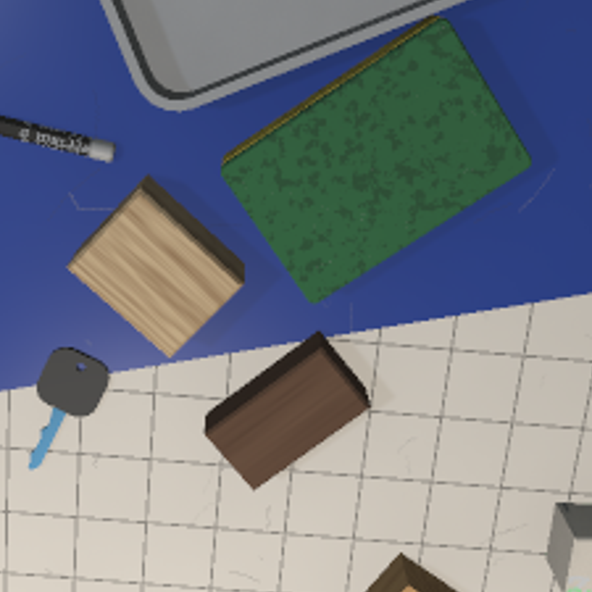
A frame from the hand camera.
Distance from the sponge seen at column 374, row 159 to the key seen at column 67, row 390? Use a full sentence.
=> Taking depth into account, the key seen at column 67, row 390 and the sponge seen at column 374, row 159 are 16.4 centimeters apart.
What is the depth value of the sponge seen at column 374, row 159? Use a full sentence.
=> The sponge seen at column 374, row 159 lies at roughly 41.9 centimeters from the camera.
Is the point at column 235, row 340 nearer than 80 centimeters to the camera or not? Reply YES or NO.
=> YES
